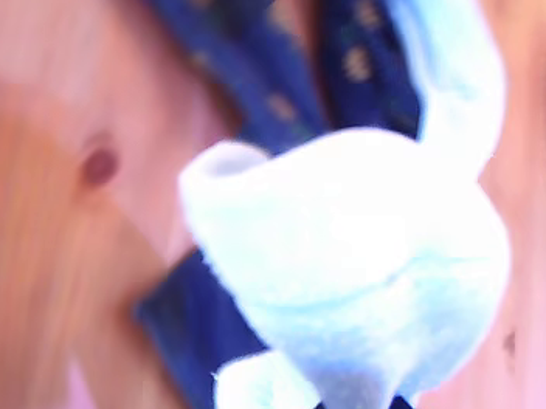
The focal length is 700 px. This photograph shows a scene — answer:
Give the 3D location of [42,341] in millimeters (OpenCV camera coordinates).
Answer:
(-78, 47, 248)

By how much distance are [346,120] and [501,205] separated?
0.146 metres

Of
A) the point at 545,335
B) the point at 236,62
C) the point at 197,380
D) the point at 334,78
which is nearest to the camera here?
the point at 197,380

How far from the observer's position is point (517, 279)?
0.421 meters

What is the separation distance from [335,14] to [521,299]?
0.213 metres

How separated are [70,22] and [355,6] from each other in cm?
12.7

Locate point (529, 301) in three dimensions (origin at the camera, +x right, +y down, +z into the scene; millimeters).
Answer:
(162, 61, 426)

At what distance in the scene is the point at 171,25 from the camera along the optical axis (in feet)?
0.933

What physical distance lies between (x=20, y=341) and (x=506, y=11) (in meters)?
0.359

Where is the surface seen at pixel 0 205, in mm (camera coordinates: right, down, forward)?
(-90, 1, 248)

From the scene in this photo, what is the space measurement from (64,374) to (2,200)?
2.47 inches

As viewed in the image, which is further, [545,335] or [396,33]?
[545,335]

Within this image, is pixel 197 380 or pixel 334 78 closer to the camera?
pixel 197 380

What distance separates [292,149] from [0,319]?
0.403 feet

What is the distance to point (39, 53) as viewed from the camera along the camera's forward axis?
26.5cm

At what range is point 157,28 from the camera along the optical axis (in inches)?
11.64

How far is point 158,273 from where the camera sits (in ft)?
0.912

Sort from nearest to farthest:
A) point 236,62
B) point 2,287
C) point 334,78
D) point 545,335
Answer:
point 2,287, point 236,62, point 334,78, point 545,335

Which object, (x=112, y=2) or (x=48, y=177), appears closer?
(x=48, y=177)

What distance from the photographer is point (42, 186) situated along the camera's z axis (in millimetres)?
258

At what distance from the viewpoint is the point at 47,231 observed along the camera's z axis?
256 millimetres

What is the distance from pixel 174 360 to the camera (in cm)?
26.1

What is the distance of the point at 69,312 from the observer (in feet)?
0.837
